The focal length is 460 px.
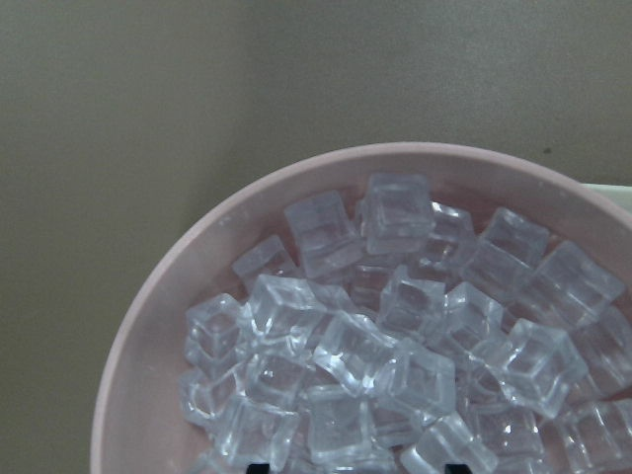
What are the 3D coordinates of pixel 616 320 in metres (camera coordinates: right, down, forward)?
(0.102, 0.029, 0.155)

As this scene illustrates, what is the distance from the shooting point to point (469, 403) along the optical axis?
17.3 cm

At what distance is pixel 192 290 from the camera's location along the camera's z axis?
172 mm

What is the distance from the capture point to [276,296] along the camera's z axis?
16.3cm

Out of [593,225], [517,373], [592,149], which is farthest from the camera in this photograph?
[592,149]

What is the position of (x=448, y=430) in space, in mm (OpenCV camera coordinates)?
(48, 72, 168)

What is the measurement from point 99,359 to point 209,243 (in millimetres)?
153

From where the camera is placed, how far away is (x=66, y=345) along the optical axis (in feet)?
0.874

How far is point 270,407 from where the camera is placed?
0.179 meters

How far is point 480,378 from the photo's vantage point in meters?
0.171

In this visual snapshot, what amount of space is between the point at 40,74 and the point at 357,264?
240 mm

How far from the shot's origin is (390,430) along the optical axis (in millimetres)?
171

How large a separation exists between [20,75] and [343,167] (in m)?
0.247

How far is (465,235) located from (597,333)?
5.5cm

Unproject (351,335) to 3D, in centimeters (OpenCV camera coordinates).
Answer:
(1.3, 3.8, 17.2)

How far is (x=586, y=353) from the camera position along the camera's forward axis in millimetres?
157

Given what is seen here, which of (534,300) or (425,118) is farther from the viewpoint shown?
(425,118)

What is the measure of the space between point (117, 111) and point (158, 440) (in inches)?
7.41

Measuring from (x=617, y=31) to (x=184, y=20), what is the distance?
0.233 meters

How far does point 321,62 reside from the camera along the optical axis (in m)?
0.251

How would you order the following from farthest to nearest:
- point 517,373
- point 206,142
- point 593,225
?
point 206,142 > point 517,373 > point 593,225

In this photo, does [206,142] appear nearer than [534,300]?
No

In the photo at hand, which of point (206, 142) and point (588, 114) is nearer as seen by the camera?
point (588, 114)
